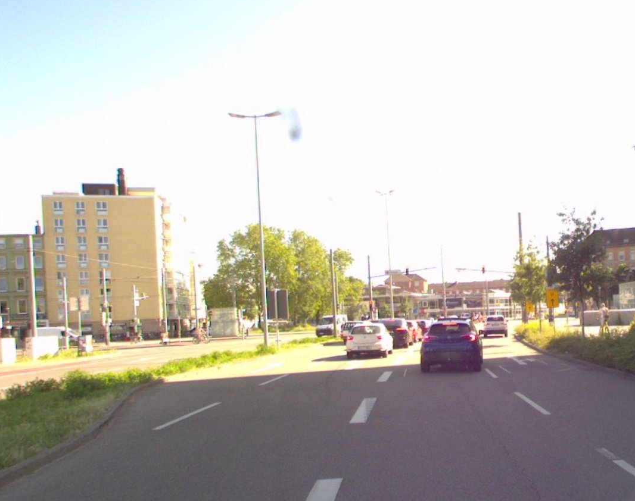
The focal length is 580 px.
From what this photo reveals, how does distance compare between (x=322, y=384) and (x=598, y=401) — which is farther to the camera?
(x=322, y=384)

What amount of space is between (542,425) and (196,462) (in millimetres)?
4396

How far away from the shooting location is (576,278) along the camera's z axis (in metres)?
19.5

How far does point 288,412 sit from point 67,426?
304cm

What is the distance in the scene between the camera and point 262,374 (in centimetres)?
1842

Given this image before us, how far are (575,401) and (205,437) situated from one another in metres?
5.93

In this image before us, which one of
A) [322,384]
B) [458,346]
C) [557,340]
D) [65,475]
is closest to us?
[65,475]

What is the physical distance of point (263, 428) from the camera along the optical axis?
28.5 ft

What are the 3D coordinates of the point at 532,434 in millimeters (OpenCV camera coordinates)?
(2735, 2318, 6854)

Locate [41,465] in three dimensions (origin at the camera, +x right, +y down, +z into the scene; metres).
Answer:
(-2.89, 2.38, 7.29)

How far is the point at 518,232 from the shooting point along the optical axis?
165 feet

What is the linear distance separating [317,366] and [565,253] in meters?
9.34

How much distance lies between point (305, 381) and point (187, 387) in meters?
2.76

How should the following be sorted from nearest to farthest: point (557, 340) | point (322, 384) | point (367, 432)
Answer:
point (367, 432)
point (322, 384)
point (557, 340)

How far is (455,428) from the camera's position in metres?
7.71

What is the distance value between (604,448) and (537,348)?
2045cm

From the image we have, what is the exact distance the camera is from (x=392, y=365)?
771 inches

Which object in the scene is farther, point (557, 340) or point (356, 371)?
point (557, 340)

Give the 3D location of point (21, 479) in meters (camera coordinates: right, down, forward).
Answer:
(-2.88, 2.35, 6.80)

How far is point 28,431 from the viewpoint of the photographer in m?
8.69

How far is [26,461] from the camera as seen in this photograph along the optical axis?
7.18 metres

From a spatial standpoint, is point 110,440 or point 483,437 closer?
point 483,437

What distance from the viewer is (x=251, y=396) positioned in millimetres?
12990
